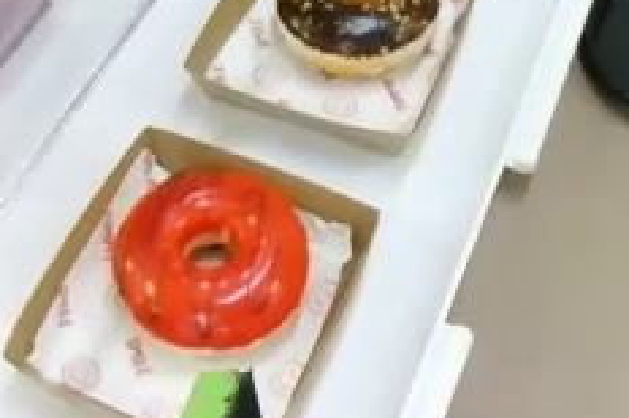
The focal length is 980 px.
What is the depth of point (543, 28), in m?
0.594
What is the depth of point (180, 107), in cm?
52.9
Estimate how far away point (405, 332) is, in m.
0.459
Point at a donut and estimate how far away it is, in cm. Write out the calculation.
Location: (212, 251)
Edges: (112, 261), (307, 261)
Span in pixels = 307 - 112 = 195 px
Physical span ≈ 9.1 cm
Depth = focal length · physical span / span in pixels = 980 · 9.1 / 195 = 45.7 cm
